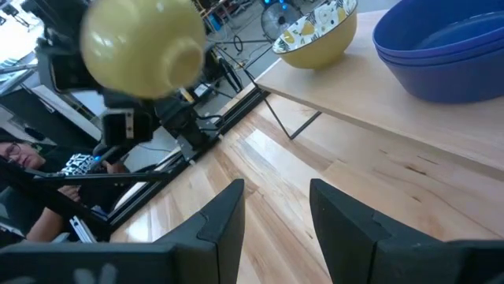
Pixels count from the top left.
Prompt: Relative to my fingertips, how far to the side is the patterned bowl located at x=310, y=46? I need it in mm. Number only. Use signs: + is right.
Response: 59

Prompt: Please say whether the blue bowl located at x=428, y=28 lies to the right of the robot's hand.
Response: yep

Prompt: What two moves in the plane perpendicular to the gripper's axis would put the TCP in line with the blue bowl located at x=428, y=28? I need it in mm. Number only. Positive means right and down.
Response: [151, -73]

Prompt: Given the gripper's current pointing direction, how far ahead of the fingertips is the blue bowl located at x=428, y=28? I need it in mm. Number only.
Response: 162

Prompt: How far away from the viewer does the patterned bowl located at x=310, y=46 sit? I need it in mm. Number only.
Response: 314

